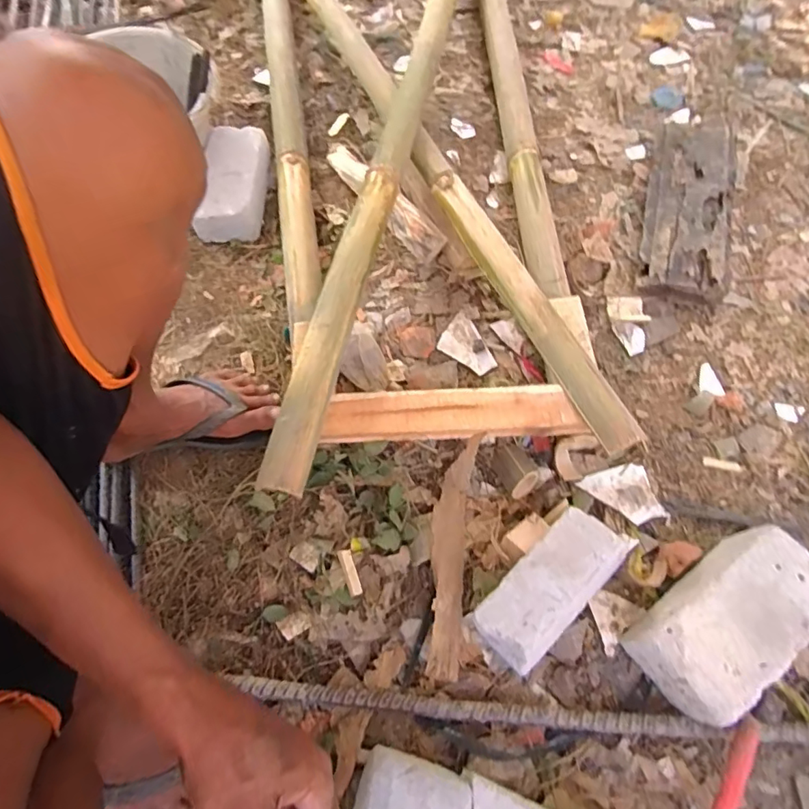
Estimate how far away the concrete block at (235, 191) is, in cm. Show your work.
Edges: (241, 127), (223, 243)
Real size ≈ 20.6 cm
Size in pixels = √((241 - 223)² + (243 - 127)²) = 117 px
Focal length ≈ 520 px
Distance from the camera = focal length × real size / size in pixels = 520 × 20.6 / 117 = 91.6 cm
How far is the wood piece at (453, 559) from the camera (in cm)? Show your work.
Edges: (469, 439), (456, 681)
Real size ≈ 30.2 cm
Size in pixels = √((469 - 456)² + (681 - 439)²) = 242 px
Distance from the camera = focal length × real size / size in pixels = 520 × 30.2 / 242 = 64.9 cm
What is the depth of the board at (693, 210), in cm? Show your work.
Edges: (695, 124), (680, 292)
Real size ≈ 27.8 cm
Size in pixels = √((695 - 680)² + (292 - 124)²) = 169 px
Distance from the camera = focal length × real size / size in pixels = 520 × 27.8 / 169 = 85.5 cm
